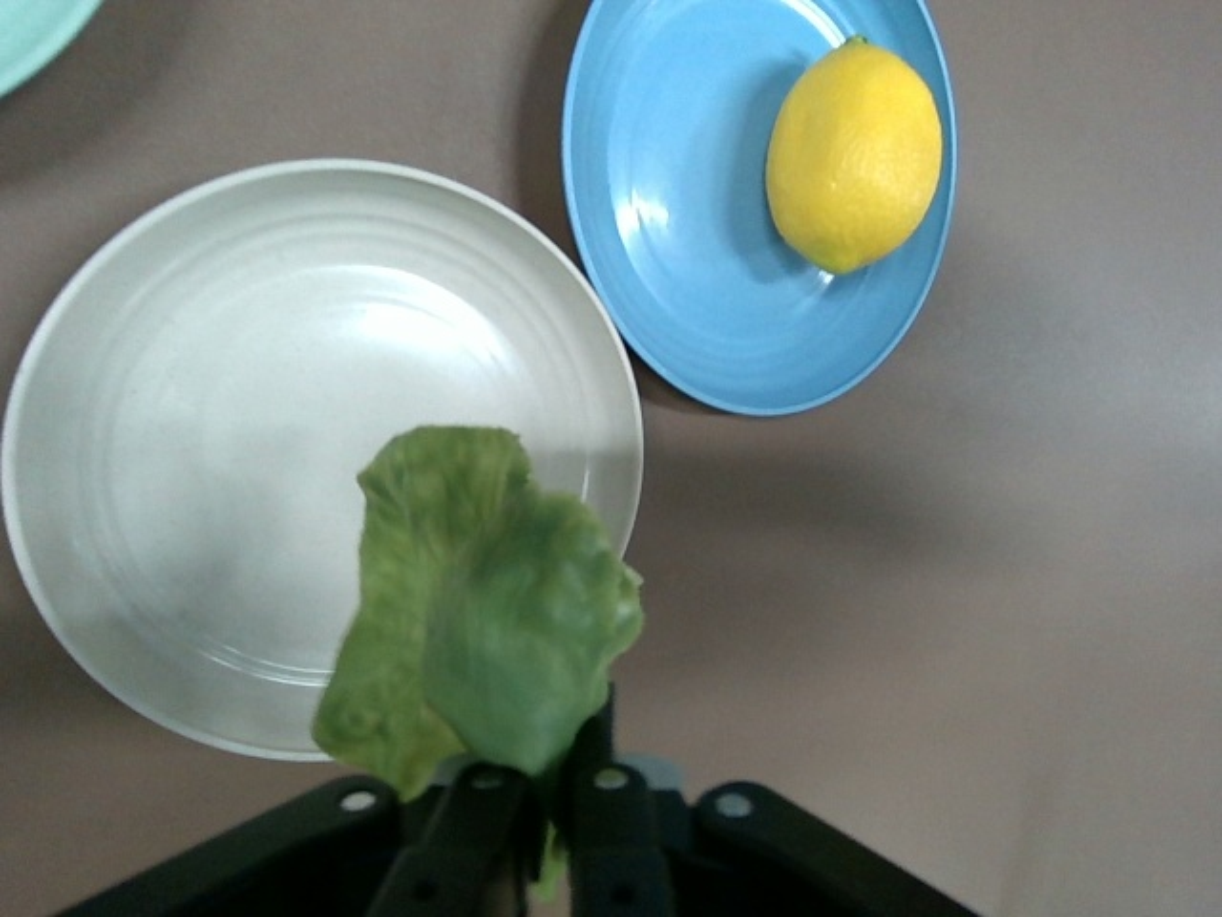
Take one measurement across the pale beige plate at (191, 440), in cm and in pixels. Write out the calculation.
Actual size ~ 18.7 cm
Opposite edges: (47, 622), (562, 256)
Size in pixels = sqrt((562 - 47)**2 + (622 - 256)**2) = 632 px
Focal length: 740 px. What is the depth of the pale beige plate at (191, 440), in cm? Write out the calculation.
Distance = focal length * actual size / size in pixels = 740 * 18.7 / 632 = 21.9 cm
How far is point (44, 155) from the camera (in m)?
0.201
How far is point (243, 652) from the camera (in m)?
0.245
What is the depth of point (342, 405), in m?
0.249
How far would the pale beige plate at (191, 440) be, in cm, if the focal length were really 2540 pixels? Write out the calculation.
Distance = focal length * actual size / size in pixels = 2540 * 18.7 / 632 = 75.2 cm
